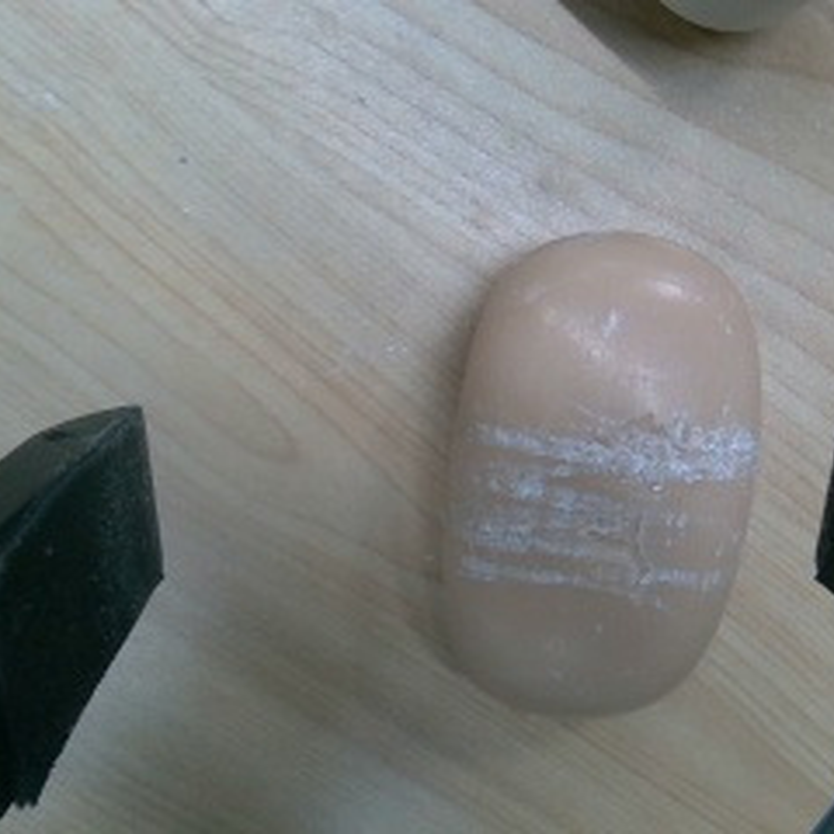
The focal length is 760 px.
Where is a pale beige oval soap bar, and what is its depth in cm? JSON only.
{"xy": [609, 397], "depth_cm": 13.1}
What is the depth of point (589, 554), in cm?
13.4
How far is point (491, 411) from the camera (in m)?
0.133
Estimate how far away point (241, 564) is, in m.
0.148
